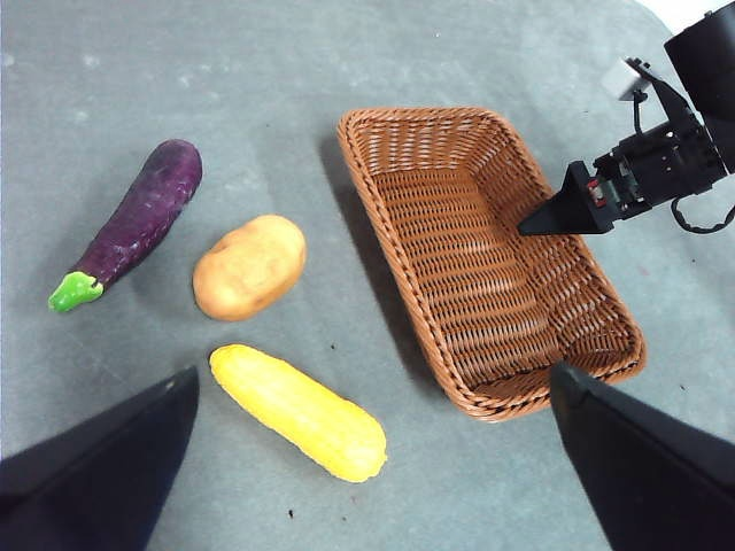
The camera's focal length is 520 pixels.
If the arm picks up objects in order from the left of the image to the right, which does it grab first, the eggplant at pixel (167, 183) or the yellow vegetable at pixel (333, 429)? -> the eggplant
To crop the yellow vegetable at pixel (333, 429) out of the photo while keeping the eggplant at pixel (167, 183), which edge should you trim from: bottom or top? -> bottom
I want a half-size crop that excludes the part of the basket at pixel (503, 304). Which half do I discard, left or right? -> right
Which has less clearance from the photo's top edge, the yellow vegetable at pixel (333, 429) or the eggplant at pixel (167, 183)? -> the eggplant
Would the basket at pixel (503, 304) appear on the right or left if this photo were shown unmirrored? -> right
If this picture were projected onto a screen, which side would the eggplant at pixel (167, 183) be on for the audience in front: right or left? -> left
